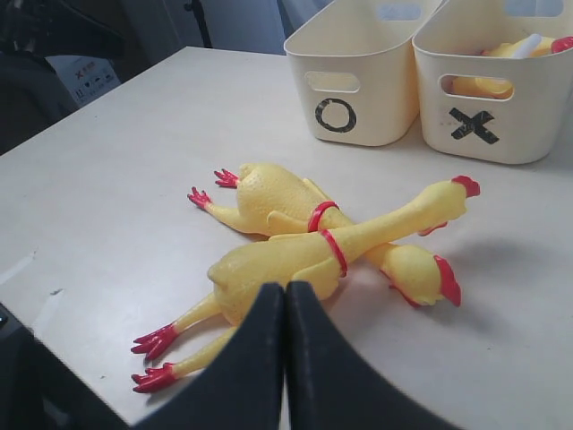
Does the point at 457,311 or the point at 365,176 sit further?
the point at 365,176

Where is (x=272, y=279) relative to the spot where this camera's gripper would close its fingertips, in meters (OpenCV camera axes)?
(-0.010, 0.040, 0.265)

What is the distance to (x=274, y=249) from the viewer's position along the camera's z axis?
40.7 centimetres

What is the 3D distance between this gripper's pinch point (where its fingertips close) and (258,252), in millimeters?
286

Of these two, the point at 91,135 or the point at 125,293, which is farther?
the point at 91,135

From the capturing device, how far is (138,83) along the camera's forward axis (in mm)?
1038

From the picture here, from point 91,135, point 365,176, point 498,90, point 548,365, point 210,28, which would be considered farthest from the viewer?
point 210,28

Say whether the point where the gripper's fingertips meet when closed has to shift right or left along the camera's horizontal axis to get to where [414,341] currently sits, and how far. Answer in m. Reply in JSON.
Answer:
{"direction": "right", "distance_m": 0.115}

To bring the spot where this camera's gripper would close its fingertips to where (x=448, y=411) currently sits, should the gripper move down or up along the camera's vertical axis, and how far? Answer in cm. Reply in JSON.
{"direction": "down", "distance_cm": 13.3}

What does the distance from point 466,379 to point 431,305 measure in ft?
0.238

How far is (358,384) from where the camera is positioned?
0.230ft

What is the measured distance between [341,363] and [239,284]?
313 millimetres

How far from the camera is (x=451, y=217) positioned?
432mm

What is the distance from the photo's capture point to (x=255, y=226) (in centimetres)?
51.4

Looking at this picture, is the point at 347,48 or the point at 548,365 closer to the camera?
the point at 548,365

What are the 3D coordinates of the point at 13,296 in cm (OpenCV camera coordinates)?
(-34.1, 12.4, 56.1)

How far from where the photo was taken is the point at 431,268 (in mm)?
390

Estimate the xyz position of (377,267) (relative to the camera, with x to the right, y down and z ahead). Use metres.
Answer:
(0.091, 0.069, 0.434)

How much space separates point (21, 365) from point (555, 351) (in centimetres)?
52.5

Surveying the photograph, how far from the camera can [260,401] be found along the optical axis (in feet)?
0.215

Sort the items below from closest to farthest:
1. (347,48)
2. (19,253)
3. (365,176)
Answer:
(365,176)
(19,253)
(347,48)

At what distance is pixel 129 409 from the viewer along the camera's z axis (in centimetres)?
40.5

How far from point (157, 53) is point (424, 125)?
1.661m

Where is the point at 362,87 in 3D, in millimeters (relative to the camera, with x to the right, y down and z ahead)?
(98, -140, 562)

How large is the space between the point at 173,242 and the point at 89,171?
0.958ft

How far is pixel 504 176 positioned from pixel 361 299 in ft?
0.781

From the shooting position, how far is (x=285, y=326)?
0.314 ft
